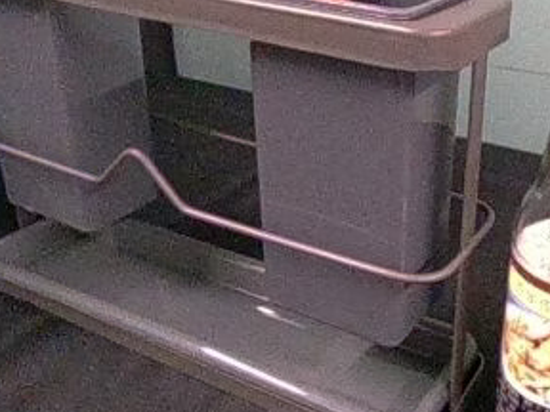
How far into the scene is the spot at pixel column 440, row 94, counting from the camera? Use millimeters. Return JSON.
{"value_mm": 227}
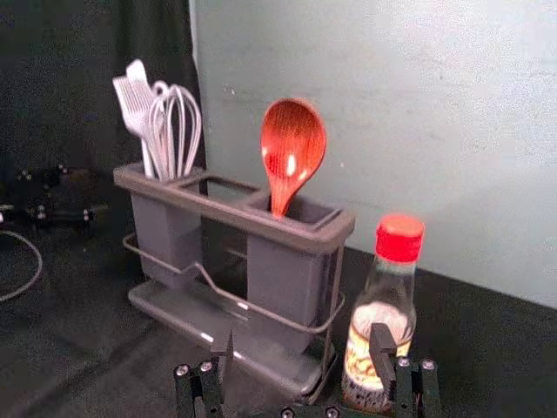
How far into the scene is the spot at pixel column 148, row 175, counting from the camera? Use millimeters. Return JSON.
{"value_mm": 340}
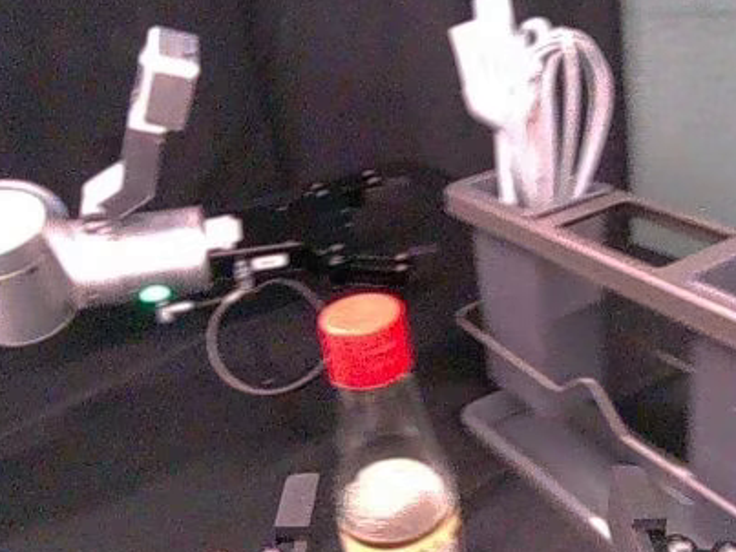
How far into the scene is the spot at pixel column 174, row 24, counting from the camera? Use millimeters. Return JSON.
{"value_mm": 801}
